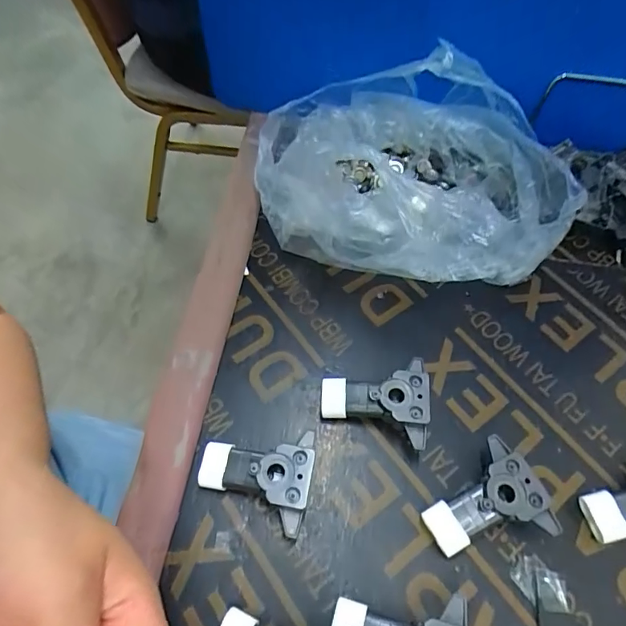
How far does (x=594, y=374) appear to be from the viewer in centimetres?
31.9

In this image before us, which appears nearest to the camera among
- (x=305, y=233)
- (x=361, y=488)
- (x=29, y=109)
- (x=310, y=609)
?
(x=310, y=609)

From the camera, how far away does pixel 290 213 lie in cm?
32.9

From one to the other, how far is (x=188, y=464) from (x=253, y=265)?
0.494 feet

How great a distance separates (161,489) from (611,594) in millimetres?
260

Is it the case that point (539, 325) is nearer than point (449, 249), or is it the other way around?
point (449, 249)

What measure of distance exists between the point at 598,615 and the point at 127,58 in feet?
3.342

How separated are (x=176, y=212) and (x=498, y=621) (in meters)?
1.256

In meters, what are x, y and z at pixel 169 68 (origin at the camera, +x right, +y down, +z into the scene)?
(-0.255, -0.436, 0.810)

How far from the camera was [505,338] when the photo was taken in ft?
1.090

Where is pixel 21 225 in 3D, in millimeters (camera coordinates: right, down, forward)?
(-779, -233, 1213)

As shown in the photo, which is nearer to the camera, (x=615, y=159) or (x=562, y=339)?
(x=562, y=339)

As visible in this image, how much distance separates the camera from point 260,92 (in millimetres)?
540

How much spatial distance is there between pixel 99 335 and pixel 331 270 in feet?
3.122

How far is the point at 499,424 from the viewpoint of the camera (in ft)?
0.974

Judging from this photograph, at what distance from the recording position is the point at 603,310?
350 mm

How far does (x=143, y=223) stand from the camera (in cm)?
123.8

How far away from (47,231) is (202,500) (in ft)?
3.852

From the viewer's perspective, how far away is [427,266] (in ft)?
0.965

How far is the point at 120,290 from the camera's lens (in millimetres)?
1103

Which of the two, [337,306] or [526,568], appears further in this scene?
[337,306]

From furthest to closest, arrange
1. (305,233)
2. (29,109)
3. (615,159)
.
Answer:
(29,109) → (615,159) → (305,233)

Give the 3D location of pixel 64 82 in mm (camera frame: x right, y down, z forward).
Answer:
(-696, -646, 1271)
